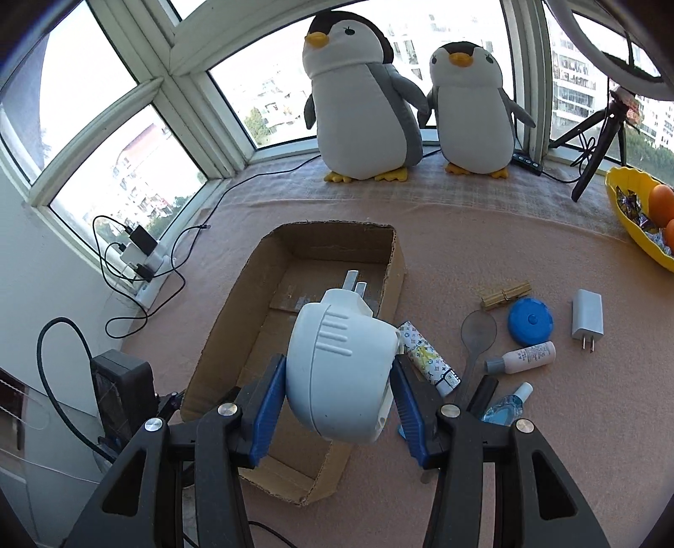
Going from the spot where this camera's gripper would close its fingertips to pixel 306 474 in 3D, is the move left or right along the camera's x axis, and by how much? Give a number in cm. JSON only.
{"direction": "left", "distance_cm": 3.2}

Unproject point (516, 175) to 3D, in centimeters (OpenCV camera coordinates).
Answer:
(28.4, -18.7, 31.2)

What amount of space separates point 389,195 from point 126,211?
57.6 cm

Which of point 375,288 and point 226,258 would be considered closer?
point 375,288

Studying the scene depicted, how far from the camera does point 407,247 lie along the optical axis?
306 mm

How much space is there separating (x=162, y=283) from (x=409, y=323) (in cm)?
49.8

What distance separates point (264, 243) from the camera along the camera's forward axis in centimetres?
31.0

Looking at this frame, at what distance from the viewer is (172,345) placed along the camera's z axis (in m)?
0.361

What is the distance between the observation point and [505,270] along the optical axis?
0.246 m

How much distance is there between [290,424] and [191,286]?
0.323 meters

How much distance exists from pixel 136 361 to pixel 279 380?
0.435ft

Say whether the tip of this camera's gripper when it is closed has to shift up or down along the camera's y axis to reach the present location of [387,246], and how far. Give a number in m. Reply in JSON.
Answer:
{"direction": "up", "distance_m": 0.085}

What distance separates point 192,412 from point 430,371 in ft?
0.807

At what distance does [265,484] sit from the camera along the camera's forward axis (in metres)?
0.159

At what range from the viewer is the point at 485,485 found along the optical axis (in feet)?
0.491

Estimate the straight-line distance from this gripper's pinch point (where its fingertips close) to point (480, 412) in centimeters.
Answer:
14.2

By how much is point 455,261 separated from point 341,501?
0.904 ft

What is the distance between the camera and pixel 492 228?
27.8 cm

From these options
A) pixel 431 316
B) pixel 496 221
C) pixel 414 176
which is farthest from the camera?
pixel 414 176

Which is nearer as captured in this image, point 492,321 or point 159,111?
point 492,321

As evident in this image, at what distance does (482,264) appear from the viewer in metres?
0.260

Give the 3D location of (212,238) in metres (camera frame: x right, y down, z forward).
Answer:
(-0.258, -0.112, 0.481)

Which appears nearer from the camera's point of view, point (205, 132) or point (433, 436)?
point (433, 436)

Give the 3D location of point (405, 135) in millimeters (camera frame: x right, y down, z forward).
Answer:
(101, -238, 332)

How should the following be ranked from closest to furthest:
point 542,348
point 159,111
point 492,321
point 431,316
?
point 542,348
point 492,321
point 431,316
point 159,111

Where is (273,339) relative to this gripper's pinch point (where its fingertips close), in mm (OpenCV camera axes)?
(-77, 17, 168)

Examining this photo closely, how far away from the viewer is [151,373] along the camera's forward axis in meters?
0.145
